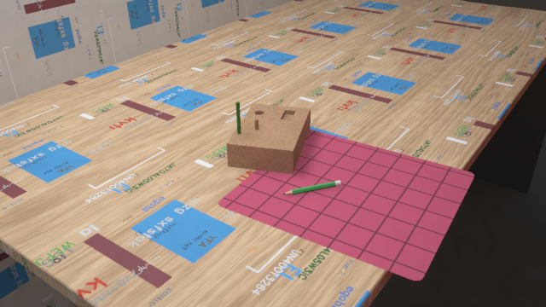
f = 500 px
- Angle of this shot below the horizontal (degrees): 30°
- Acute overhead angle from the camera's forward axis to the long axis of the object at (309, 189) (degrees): 73°
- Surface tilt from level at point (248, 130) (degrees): 0°
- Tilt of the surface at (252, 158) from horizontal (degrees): 90°
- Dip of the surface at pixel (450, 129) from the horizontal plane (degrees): 0°
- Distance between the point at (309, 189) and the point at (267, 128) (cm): 17.2 cm
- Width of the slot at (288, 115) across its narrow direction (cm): 2.2 cm
